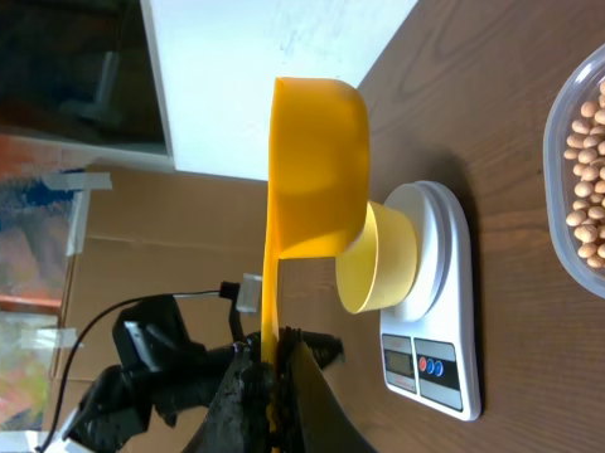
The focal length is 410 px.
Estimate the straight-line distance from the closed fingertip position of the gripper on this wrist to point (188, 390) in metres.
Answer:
0.367

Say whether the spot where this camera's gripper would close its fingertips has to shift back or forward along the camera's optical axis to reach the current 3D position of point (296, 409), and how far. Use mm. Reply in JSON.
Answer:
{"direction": "back", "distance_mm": 29}

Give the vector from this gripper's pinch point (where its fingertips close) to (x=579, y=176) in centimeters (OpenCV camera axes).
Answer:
(13.9, -5.8, 11.0)

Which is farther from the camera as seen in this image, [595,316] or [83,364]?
[83,364]

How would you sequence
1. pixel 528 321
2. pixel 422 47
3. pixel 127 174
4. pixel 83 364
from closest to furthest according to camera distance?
pixel 528 321, pixel 422 47, pixel 83 364, pixel 127 174

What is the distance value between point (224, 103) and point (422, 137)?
18.26 inches

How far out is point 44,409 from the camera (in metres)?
0.993

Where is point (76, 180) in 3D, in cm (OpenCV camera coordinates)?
(-65.2, -13.3, 111.4)

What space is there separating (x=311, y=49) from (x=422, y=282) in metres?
0.429

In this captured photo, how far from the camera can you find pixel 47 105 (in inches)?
44.34

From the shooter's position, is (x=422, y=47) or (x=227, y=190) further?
(x=227, y=190)

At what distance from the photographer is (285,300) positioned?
114.8 cm

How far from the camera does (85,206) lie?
1.106m

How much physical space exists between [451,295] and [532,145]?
13.5cm

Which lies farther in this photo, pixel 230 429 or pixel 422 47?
pixel 422 47

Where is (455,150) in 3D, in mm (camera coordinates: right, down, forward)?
(151, -76, 425)

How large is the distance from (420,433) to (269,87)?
0.598 m

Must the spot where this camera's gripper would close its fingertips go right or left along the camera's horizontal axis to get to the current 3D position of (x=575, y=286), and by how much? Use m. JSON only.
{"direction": "right", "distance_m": 0.184}

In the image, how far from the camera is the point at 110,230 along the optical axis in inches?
43.71

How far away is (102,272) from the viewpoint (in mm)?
1085

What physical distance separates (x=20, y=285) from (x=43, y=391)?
0.953 feet

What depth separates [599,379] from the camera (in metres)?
0.258

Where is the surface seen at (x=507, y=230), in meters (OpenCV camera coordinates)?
(0.162, 0.003, 0.343)

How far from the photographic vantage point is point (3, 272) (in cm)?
102.8

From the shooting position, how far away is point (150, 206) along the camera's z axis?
1.148 meters

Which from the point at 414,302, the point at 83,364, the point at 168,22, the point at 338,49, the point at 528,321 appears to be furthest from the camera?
the point at 83,364

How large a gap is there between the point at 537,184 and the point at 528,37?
0.123 metres
